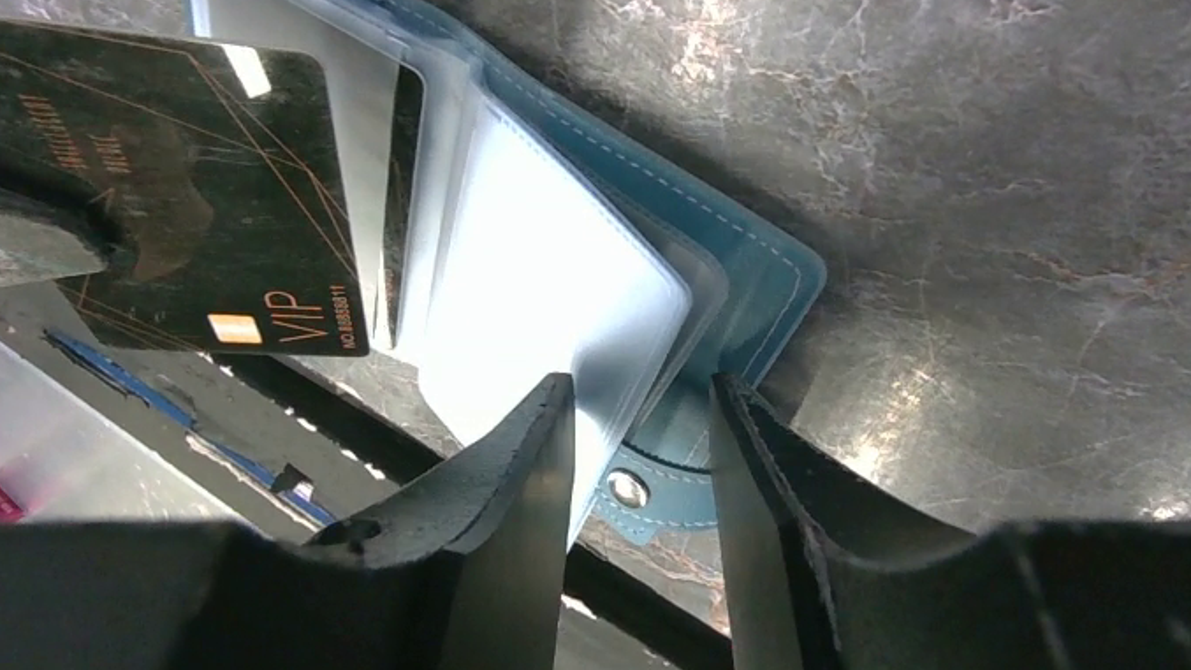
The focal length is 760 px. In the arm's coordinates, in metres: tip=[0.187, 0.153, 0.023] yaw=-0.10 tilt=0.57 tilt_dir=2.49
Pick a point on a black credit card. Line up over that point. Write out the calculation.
Black credit card: pixel (208, 210)
Spot straight below the gripper: (643, 387)
Offset right in the image ≈ -0.066 m
Offset up in the image ≈ 0.039 m
Image right, in the arm's axes = (cos(yaw), sin(yaw)) = (cos(-0.10), sin(-0.10)) = (0.995, -0.100)
Image up, in the arm's axes = (-sin(yaw), cos(yaw)) = (0.100, 0.995)
Move = offset right × image right + offset up × image up = -0.066 × (0.995, -0.100) + 0.039 × (0.100, 0.995) = (-0.062, 0.045) m
Target = tip + move = (0.187, 0.153) + (-0.062, 0.045) = (0.125, 0.198) m
Distance to move = √((-0.062)² + 0.045²) = 0.077 m
Lined up to begin with (within 0.02 m)? 0.077 ≥ 0.02, so no
